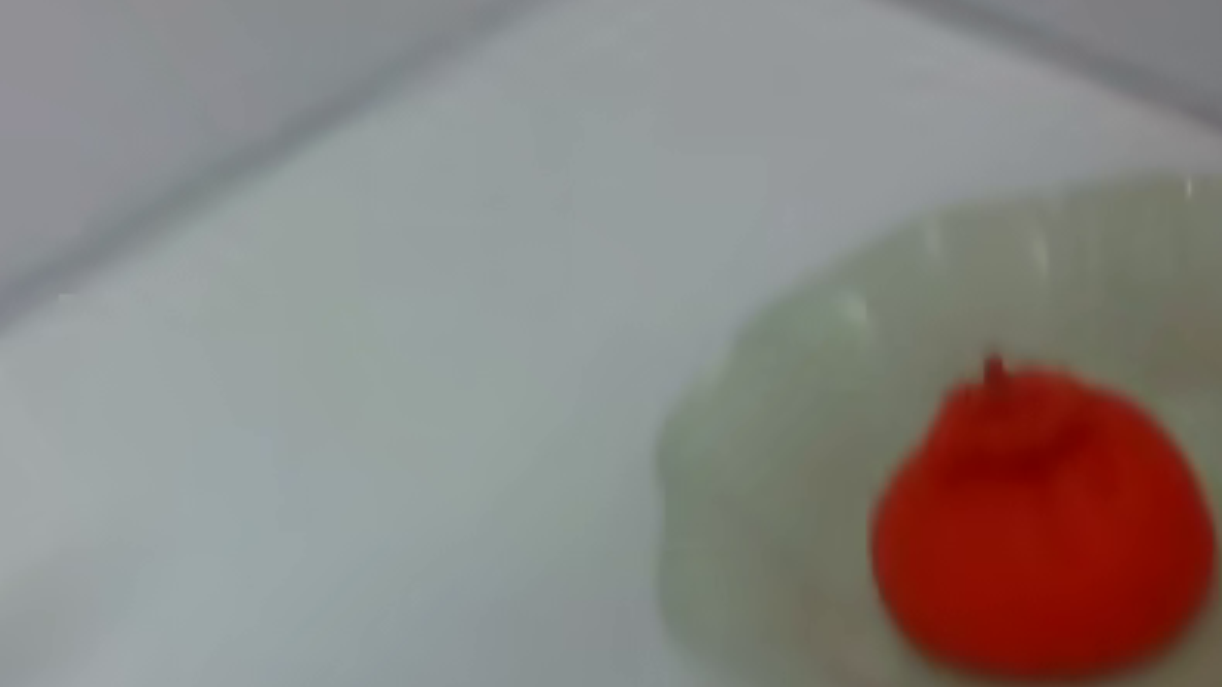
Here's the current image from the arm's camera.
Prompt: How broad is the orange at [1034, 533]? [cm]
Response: Best guess: 8.2 cm.

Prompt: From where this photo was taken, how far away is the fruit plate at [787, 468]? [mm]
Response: That's 546 mm.

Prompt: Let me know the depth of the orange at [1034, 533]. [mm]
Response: Approximately 471 mm.

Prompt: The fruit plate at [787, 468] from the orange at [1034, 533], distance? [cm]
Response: Approximately 9.2 cm.

